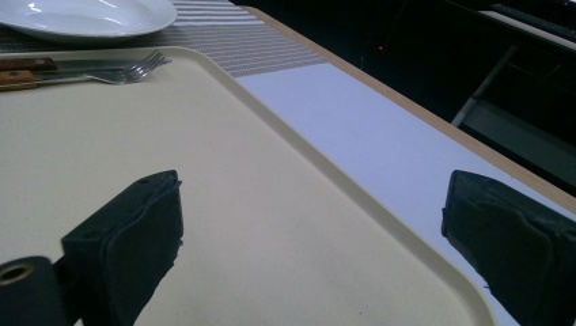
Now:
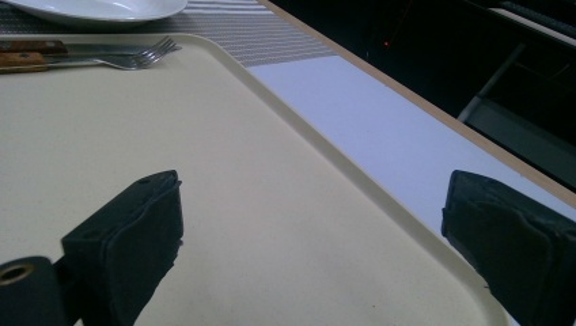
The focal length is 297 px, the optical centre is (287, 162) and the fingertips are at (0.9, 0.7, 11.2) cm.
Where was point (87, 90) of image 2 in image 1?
[76, 105]
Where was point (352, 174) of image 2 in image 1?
[341, 181]
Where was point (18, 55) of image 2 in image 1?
[8, 73]
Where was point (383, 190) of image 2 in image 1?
[372, 197]
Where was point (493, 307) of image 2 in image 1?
[480, 311]
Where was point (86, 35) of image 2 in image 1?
[76, 52]
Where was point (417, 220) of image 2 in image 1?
[406, 227]
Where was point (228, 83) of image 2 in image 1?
[217, 94]
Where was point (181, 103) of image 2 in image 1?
[170, 116]
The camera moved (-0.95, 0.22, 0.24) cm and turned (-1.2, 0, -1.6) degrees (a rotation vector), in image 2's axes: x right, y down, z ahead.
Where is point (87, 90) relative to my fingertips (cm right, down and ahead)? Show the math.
Same point in image 1: (76, 105)
Lens distortion: small
Without the rotation = (76, 105) rotated by (1.2, 0, 1.6) degrees = (77, 93)
Disparity in x = 77 - 87 = -10 px
Pixels from centre = 77 - 287 = -210 px
Depth = (focal length * move right - pixels from centre * move ahead) / disparity = (297 * (-0.95) - (-210) * 0.24) / (-10) = (-282.15 - (-50.4)) / (-10) = -231.75 / (-10) = 23.2 cm
Right of the camera: about -15.8 cm
Down from the camera: about -5.7 cm
From the fingertips = (right, down, depth) - fingertips = (-15.8, -5.7, 23.2) - (0.9, 0.7, 11.2) = (-16.7, -6.4, 12.0) cm
Between the fingers? no
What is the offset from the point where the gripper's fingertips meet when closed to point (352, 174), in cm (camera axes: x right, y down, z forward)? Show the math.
Same point in image 1: (341, 181)
Lens distortion: small
Without the rotation = (341, 181) rotated by (1.2, 0, 1.6) degrees = (340, 176)
Disparity in x = 340 - 352 = -12 px
Pixels from centre = 340 - 287 = 53 px
Depth = (focal length * move right - pixels from centre * move ahead) / disparity = (297 * (-0.95) - 53 * 0.24) / (-12) = (-282.15 - 12.72) / (-12) = -294.87 / (-12) = 24.6 cm
Right of the camera = (x - centre x) * depth / focal length = (352 - 287) * 24.6 / 297 = 5.4 cm
Down from the camera = (y - centre y) * depth / focal length = (174 - 162) * 24.6 / 297 = 1.0 cm
From the fingertips = (right, down, depth) - fingertips = (5.4, 1.0, 24.6) - (0.9, 0.7, 11.2) = (4.5, 0.3, 13.4) cm
Between the fingers? no
